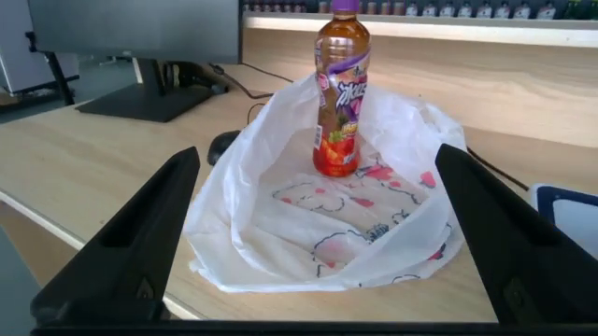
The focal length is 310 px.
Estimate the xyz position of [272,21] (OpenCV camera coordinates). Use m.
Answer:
(-0.038, -0.265, 0.543)

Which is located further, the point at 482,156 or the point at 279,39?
the point at 279,39

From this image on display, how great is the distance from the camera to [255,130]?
36.2 centimetres

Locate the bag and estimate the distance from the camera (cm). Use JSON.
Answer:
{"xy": [291, 232], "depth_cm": 32.8}

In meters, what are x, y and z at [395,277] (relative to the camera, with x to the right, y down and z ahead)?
(0.086, 0.092, 0.257)

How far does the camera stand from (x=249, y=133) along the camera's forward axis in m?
0.36

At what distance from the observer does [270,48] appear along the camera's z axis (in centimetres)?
69.3

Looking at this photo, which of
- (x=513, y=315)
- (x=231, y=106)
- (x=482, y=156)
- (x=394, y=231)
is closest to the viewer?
(x=513, y=315)

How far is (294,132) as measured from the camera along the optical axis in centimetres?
48.0

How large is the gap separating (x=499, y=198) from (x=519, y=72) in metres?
0.53

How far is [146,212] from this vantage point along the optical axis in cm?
8.7

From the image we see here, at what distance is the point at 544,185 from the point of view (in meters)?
0.28

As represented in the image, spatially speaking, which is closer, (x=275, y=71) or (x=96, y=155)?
(x=96, y=155)

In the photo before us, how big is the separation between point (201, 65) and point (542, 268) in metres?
0.82

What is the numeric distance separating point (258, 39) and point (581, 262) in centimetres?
71.9

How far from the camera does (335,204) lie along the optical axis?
37.4 cm

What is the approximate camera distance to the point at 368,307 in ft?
0.86

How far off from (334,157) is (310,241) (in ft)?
0.44

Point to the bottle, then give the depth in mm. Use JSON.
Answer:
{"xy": [340, 93], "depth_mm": 361}
